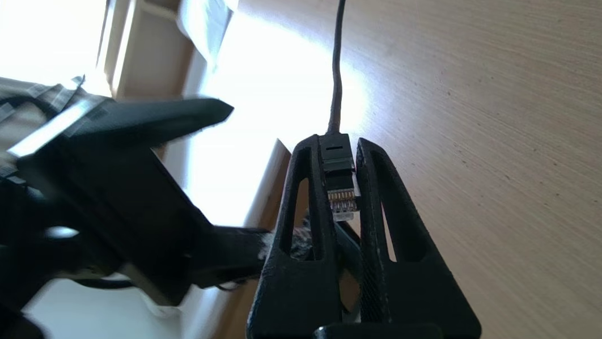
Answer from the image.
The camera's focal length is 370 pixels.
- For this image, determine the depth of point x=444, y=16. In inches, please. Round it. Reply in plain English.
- I'd estimate 16 inches.
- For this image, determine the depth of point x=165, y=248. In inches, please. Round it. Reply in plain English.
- I'd estimate 8 inches.
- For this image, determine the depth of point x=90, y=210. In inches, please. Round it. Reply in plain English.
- I'd estimate 6 inches.
